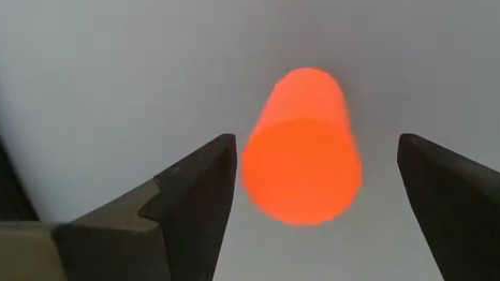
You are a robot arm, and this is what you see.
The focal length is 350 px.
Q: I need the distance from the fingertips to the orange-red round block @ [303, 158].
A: 0.030 meters
